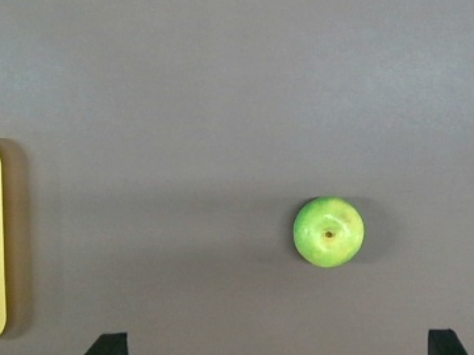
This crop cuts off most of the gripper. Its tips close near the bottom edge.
* **the apple at pixel (328,230) left/right of gripper:** right
* **forward gap from fingertips along the tool axis to the apple at pixel (328,230) (millimeters):** 401
